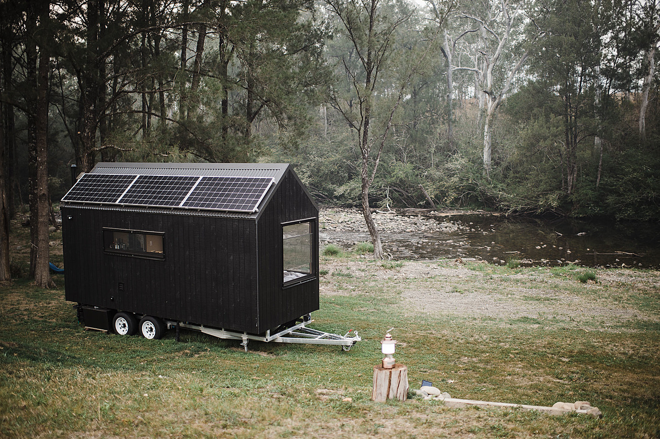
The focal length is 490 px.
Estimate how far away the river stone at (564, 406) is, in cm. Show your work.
Edge pixels: (552, 405), (575, 408)
Actual size: about 26.5 cm
Apparent size = sqrt((575 - 552)^2 + (408 - 405)^2) = 23 px
Depth = focal length * actual size / apparent size = 490 * 26.5 / 23 = 564.6 cm
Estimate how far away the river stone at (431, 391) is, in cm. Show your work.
Edge pixels: (420, 387), (440, 393)
Actual size: about 26.8 cm
Apparent size = sqrt((440 - 420)^2 + (393 - 387)^2) = 21 px
Depth = focal length * actual size / apparent size = 490 * 26.8 / 21 = 625.3 cm
